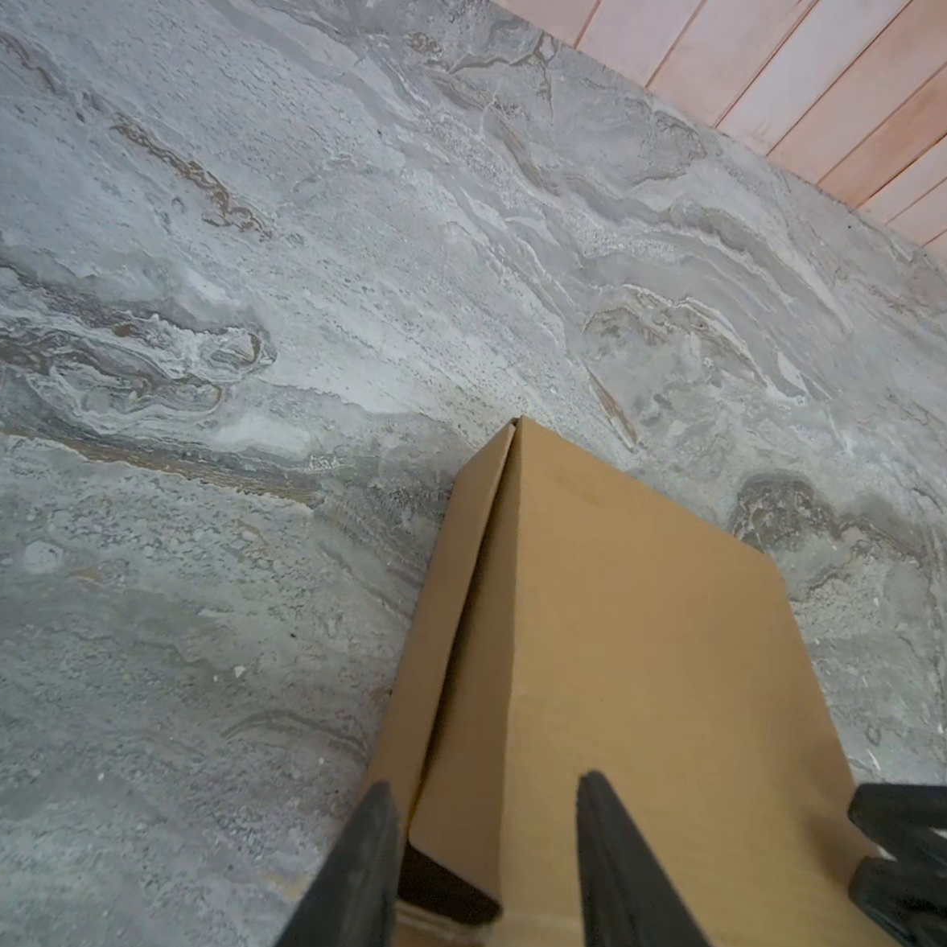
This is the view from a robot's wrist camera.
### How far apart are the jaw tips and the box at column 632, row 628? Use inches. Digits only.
4

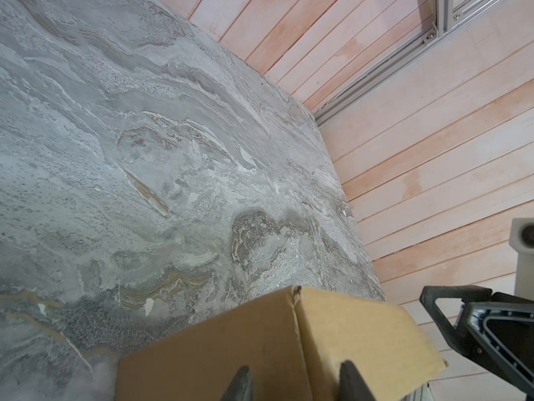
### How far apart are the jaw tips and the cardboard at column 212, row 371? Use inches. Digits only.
2

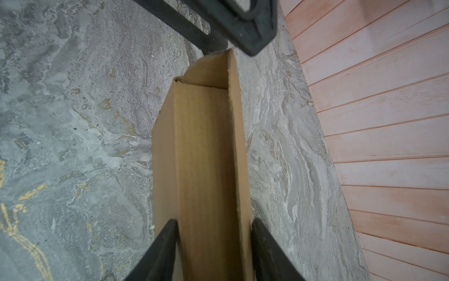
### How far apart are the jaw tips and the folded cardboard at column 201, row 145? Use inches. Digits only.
2

